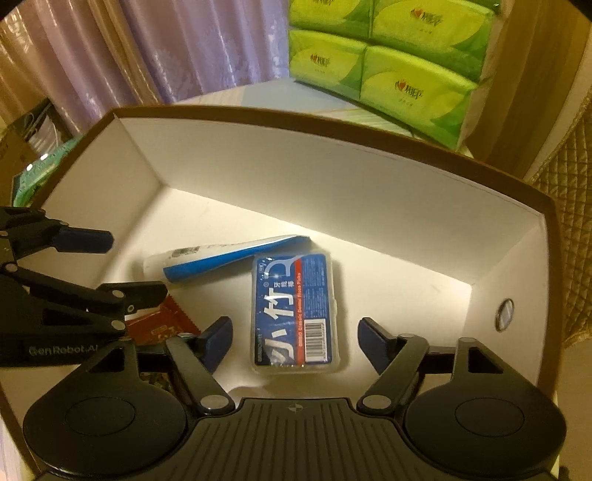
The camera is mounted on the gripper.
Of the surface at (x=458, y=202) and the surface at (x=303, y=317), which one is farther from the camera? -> surface at (x=303, y=317)
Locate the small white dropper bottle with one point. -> No small white dropper bottle in this image
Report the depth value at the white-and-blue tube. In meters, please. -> 0.196
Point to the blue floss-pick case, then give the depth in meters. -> (x=296, y=315), 0.172 m
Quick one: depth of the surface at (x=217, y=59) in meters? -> 0.958
